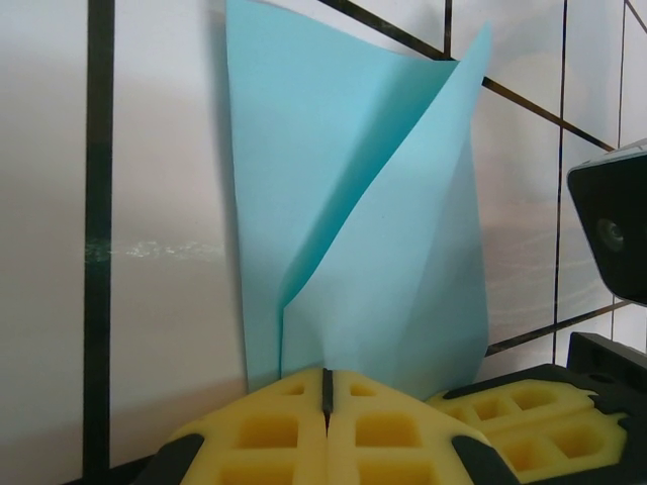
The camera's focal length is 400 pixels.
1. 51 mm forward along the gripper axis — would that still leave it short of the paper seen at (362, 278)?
Nope
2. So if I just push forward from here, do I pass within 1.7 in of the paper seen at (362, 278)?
Yep
